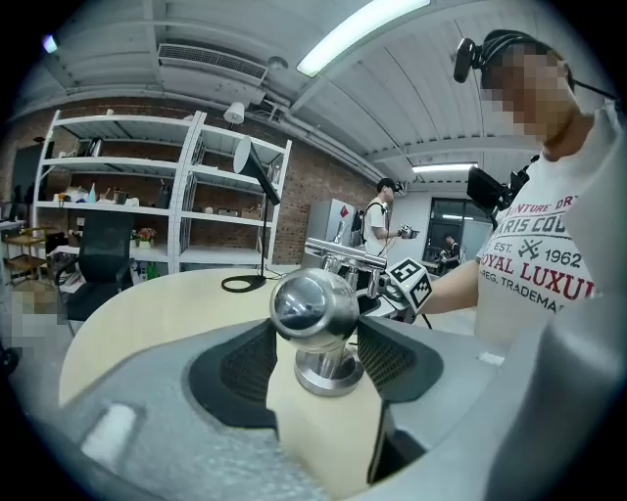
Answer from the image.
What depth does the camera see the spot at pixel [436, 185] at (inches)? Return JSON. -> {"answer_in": 118.6}
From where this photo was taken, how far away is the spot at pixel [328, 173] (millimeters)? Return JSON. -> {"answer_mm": 2568}
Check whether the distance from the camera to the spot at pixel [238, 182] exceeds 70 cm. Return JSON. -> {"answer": true}
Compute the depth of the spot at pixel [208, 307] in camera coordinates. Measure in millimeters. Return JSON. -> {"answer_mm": 393}
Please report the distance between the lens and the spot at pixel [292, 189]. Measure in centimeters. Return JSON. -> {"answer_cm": 224.2}
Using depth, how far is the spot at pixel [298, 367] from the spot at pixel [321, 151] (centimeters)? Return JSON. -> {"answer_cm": 294.8}
